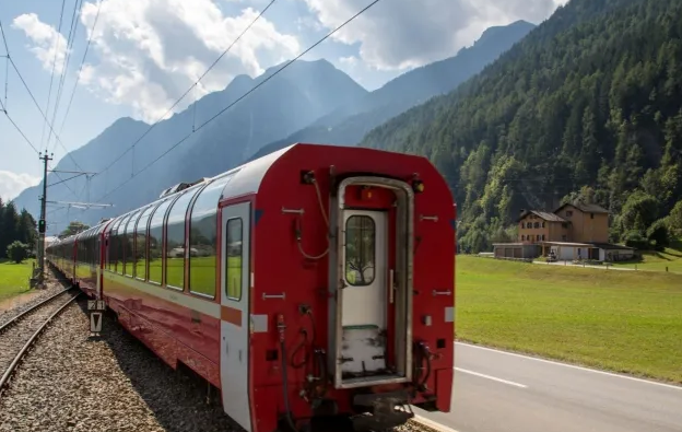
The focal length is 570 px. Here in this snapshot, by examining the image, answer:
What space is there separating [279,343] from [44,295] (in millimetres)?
28473

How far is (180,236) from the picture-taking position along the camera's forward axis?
8.69m

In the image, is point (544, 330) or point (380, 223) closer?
point (380, 223)

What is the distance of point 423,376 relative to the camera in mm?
6405

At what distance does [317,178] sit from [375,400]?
96.6 inches

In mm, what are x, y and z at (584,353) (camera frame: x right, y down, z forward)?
(6034, 3420, 13990)

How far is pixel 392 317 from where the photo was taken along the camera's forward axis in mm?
6465

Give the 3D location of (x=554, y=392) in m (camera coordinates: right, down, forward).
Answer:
(3.77, 3.10, 9.92)

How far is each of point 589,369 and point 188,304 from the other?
28.8 ft

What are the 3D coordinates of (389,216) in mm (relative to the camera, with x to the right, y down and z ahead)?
(561, 3, 6594)

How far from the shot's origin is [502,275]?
60.3m

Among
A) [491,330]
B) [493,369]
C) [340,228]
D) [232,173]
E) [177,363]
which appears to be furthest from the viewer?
[491,330]

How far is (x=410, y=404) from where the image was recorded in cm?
635

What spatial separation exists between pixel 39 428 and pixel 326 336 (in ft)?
14.3

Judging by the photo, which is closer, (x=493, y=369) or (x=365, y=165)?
(x=365, y=165)

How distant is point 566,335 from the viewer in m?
17.3

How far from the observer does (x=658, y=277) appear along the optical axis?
4606cm

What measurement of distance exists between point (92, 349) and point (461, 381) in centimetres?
873

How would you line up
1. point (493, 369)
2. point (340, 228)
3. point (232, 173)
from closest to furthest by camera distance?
point (340, 228) < point (232, 173) < point (493, 369)

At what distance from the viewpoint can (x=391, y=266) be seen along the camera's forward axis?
21.4 feet

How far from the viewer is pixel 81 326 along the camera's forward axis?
17.6 m

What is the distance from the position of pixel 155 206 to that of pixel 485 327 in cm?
1176

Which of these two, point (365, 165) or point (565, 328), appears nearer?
point (365, 165)
